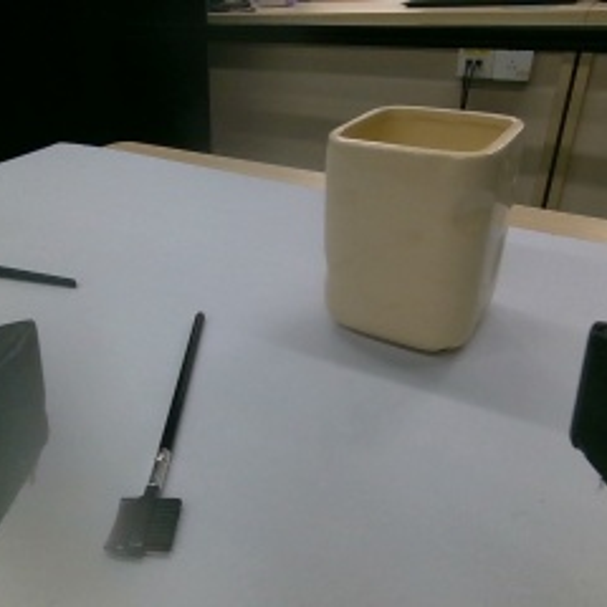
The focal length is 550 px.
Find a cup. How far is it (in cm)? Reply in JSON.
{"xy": [421, 160], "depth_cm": 24.0}
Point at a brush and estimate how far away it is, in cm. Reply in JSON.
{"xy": [147, 512], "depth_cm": 21.4}
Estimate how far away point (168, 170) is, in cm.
59.3
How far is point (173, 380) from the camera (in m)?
0.287
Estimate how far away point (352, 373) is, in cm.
28.4
